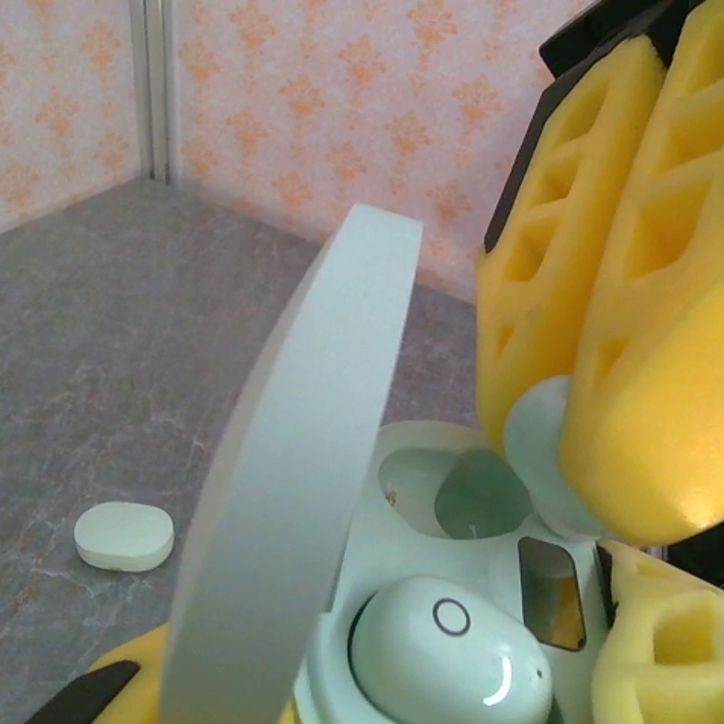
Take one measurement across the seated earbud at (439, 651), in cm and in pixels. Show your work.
Actual size ≈ 2.0 cm
Edge pixels: (349, 651), (542, 651)
Size in pixels = 542 - 349 = 193 px
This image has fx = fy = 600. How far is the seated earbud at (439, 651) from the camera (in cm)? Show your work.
Distance from the camera = focal length · actual size / size in pixels = 600 · 2.0 / 193 = 6.2 cm
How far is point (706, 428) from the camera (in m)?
0.061
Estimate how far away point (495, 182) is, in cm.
72.3
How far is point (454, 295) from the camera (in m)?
0.822
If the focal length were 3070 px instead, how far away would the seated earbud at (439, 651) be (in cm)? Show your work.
Distance from the camera = focal length · actual size / size in pixels = 3070 · 2.0 / 193 = 31.8 cm
